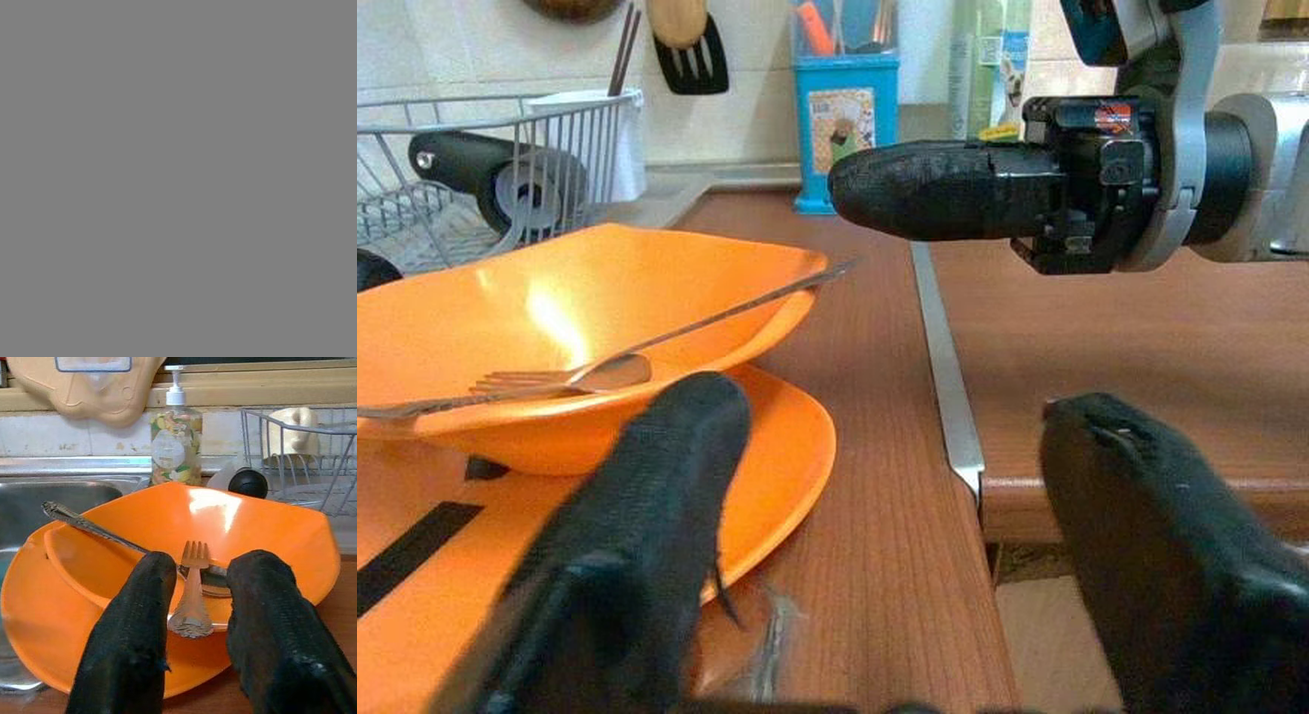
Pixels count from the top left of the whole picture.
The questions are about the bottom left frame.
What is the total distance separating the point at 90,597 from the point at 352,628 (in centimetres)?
19.2

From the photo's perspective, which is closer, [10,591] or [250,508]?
[10,591]

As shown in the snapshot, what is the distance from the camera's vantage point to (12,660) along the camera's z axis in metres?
0.192

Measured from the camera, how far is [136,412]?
0.565 meters

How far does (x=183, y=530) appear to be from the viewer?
293 millimetres

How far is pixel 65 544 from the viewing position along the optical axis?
0.703 ft

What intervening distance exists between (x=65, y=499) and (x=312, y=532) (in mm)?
461

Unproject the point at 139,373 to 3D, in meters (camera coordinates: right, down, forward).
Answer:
(-0.071, -0.292, 0.532)

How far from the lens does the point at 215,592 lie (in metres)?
0.242

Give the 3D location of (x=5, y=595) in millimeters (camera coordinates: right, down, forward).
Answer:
(-132, 46, 227)

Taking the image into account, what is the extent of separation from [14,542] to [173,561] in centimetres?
58.0

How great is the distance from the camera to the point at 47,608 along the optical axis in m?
0.225

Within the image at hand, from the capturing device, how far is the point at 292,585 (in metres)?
0.079

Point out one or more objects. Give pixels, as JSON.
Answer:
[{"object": "fork", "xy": [192, 593]}]

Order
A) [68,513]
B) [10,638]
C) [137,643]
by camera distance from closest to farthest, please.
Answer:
[137,643] < [10,638] < [68,513]

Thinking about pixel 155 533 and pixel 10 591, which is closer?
pixel 10 591

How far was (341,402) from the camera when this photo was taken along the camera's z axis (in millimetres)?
539

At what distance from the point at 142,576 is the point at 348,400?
0.610m
